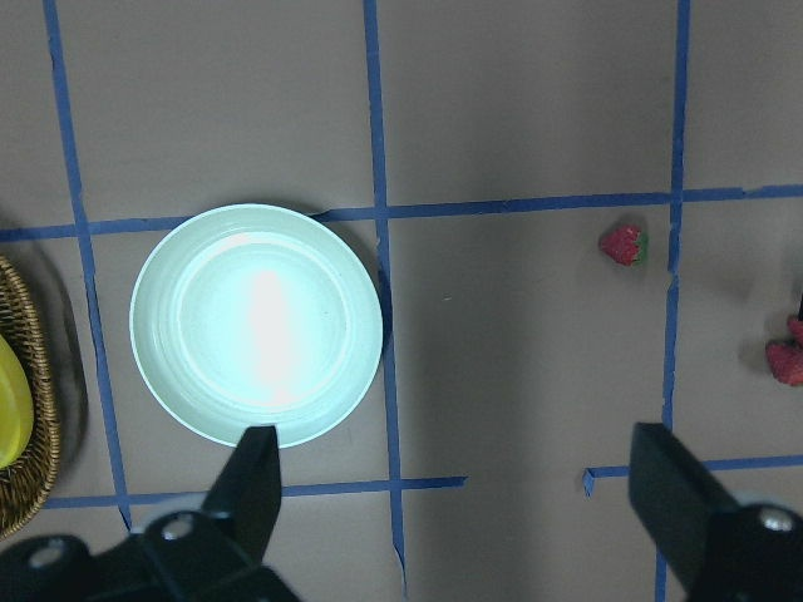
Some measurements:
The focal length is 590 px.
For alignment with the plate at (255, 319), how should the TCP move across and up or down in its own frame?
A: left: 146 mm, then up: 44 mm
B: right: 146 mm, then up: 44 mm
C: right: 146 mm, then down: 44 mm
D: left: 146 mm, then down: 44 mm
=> D
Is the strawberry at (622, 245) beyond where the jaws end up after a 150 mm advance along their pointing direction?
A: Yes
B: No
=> A
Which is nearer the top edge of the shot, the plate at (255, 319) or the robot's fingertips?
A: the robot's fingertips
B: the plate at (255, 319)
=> B
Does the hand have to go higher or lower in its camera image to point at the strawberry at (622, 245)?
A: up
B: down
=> A
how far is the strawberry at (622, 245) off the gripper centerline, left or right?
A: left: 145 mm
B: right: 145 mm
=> B
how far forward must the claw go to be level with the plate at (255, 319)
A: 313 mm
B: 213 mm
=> A
